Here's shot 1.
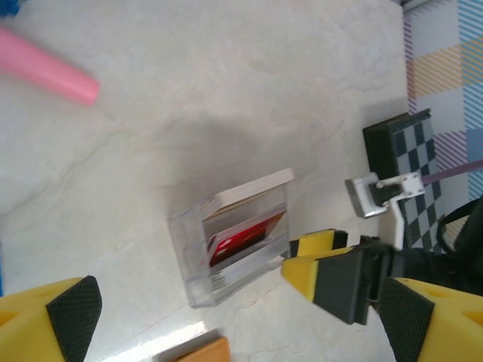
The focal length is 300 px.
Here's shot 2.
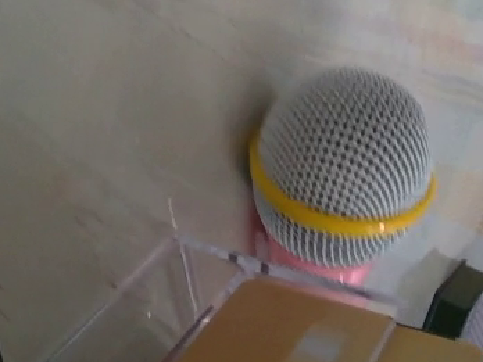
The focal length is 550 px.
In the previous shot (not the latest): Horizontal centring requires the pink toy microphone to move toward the right.
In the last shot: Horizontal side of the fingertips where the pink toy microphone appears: right
